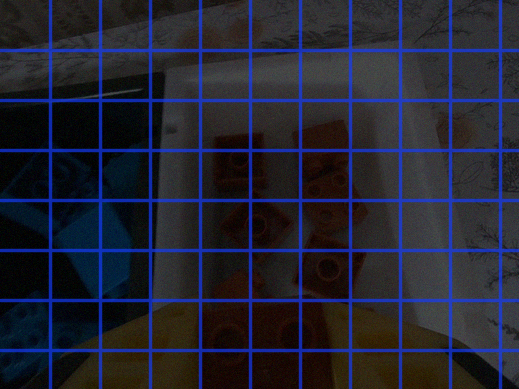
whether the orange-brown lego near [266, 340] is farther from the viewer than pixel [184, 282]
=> No.
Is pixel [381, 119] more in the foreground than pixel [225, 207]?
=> Yes.
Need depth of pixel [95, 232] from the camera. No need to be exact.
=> 153 millimetres.
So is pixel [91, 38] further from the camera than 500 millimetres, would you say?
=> No.
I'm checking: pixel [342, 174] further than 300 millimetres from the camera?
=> No.
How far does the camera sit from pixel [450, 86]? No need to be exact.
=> 223 millimetres.
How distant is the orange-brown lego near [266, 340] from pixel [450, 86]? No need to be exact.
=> 230 millimetres.
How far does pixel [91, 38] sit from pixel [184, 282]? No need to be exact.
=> 266 millimetres.
